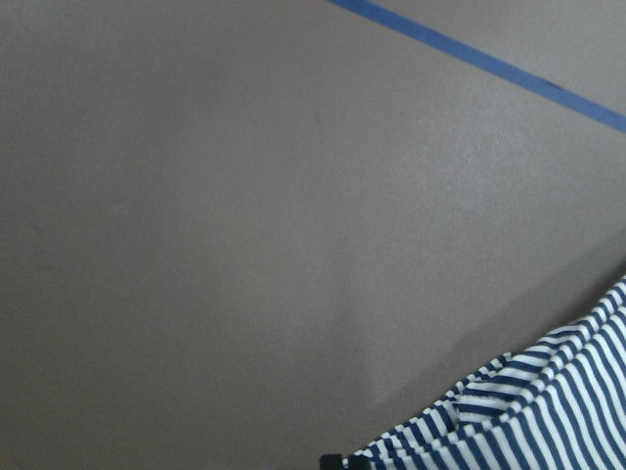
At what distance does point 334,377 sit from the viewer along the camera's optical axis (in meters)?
0.194

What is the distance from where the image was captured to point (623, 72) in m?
0.264

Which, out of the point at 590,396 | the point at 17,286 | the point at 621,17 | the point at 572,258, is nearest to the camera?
the point at 17,286

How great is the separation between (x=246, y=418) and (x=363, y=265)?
0.269ft

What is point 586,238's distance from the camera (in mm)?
232

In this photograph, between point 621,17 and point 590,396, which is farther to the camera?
point 621,17

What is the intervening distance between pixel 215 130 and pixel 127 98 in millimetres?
43

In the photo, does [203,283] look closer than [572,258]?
Yes

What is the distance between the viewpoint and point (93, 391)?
17.8cm

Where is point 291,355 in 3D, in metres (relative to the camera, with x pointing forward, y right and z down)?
(0.193, -0.009, 0.050)

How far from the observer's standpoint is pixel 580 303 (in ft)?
0.733

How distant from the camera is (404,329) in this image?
20.5 cm

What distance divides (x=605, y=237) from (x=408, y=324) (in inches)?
4.67

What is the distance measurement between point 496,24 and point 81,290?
25.7 centimetres

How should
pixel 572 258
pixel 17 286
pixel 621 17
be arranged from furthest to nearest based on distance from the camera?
pixel 621 17, pixel 572 258, pixel 17 286

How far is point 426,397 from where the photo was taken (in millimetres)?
199

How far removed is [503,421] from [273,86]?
18.5cm

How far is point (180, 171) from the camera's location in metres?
0.206

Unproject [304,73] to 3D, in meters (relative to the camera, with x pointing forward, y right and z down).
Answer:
(0.231, -0.004, -0.083)

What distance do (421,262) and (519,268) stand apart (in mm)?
51

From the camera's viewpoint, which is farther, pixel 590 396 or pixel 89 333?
pixel 590 396

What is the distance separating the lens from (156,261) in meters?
0.194

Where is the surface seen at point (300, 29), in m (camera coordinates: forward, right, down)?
(0.238, -0.007, -0.109)
